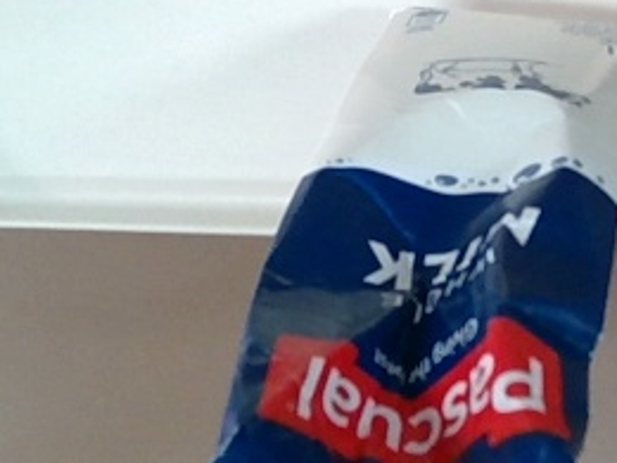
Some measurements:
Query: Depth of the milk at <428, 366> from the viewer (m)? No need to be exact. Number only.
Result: 0.13
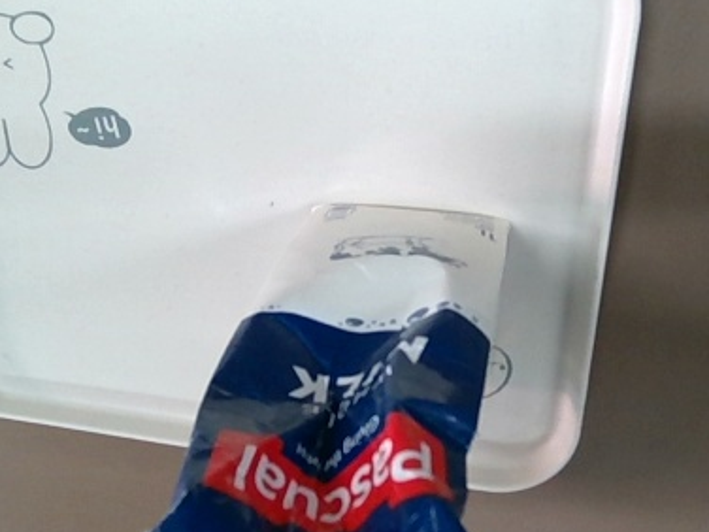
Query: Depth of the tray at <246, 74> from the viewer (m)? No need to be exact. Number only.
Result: 0.28
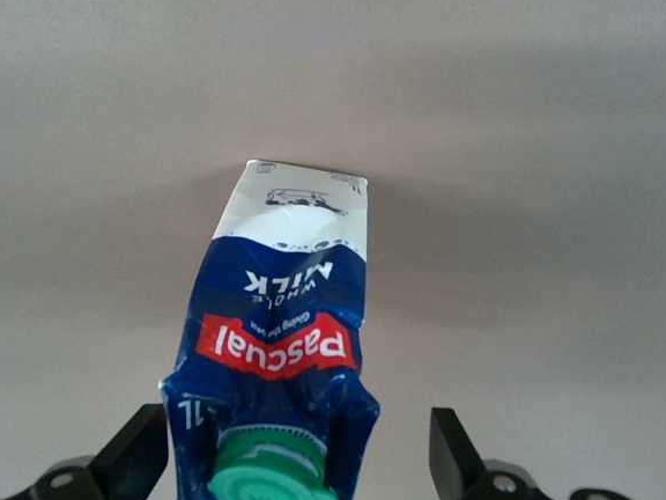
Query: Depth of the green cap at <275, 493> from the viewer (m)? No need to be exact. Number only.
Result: 0.11
